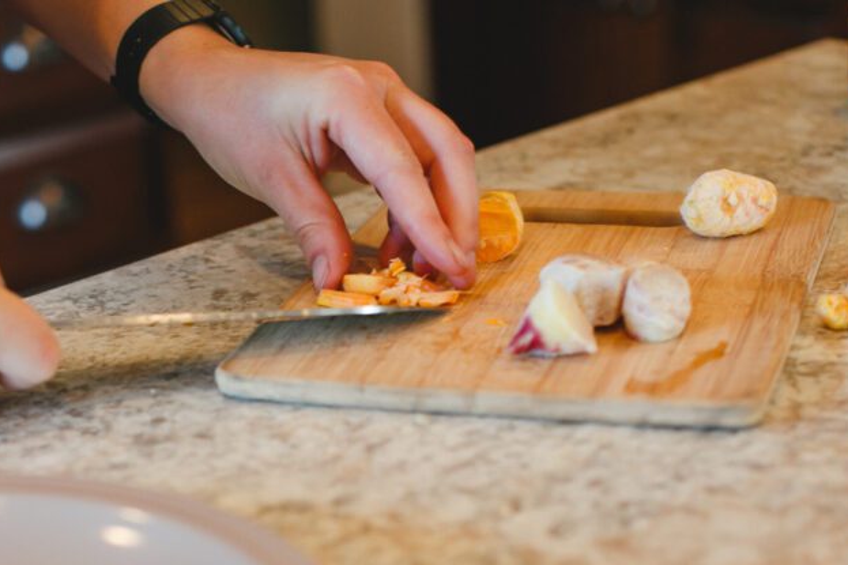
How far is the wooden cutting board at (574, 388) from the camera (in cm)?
91.9
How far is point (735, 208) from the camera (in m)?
1.068
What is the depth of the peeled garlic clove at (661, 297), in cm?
89.8
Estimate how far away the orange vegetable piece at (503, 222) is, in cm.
108.3
